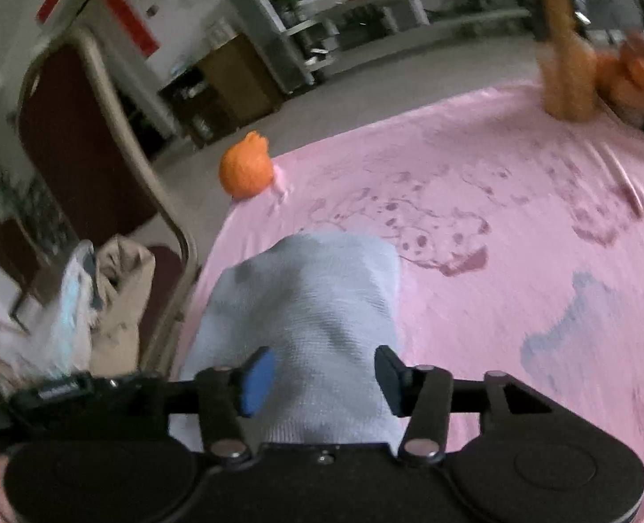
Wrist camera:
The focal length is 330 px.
**Give the depth of the tan plush toy at pixel 568,76 relative to the camera. I need it in inches.**
approx. 11.4 inches

**Say which is nearer to the lens: the round orange plush ball at pixel 246,171 or the pink printed sheet at pixel 519,218.**
the pink printed sheet

**Give me the depth of the spot at pixel 202,306. I need it in inches.**
approx. 17.0 inches

**depth from camera for the spot at pixel 342,27
I need it in inches.**
approx. 72.1 inches

**I want to know how far the pale grey-blue knitted garment at pixel 311,306 is from the camera. I need it in inches.**
approx. 9.2 inches

**Is the spot at pixel 300,259 nearer than 30 inches to the camera or not?**
yes

**What distance separates the spot at pixel 72,188 from the camera? I need it in inches.**
approx. 21.1 inches

